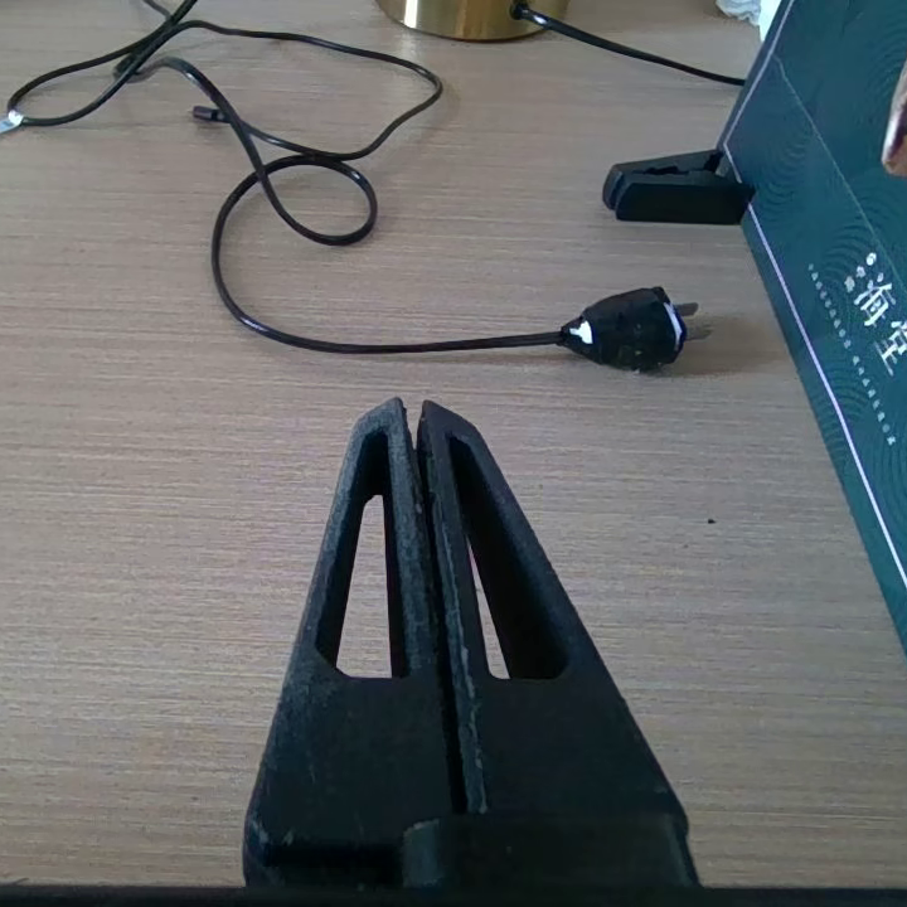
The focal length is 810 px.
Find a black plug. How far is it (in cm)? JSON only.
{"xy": [629, 331], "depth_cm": 34.0}
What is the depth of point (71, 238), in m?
0.382
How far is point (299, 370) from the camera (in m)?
0.340
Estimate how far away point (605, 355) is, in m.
0.342
